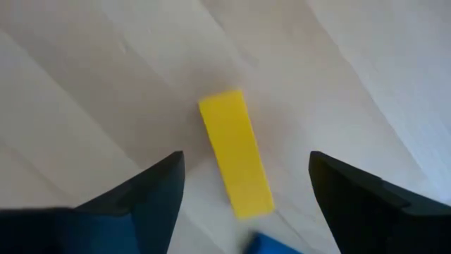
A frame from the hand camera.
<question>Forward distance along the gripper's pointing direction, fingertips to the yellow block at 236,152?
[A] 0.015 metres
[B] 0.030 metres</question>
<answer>[A]</answer>
